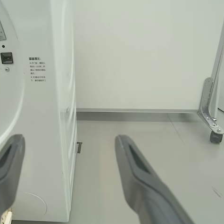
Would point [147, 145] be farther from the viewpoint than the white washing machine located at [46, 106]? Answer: yes
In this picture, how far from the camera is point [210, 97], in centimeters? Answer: 113 centimeters
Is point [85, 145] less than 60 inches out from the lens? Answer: yes
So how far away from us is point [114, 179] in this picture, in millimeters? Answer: 783 millimeters
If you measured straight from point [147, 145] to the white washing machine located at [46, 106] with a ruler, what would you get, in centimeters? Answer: 65 centimeters
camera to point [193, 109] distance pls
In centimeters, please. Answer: 115 centimeters
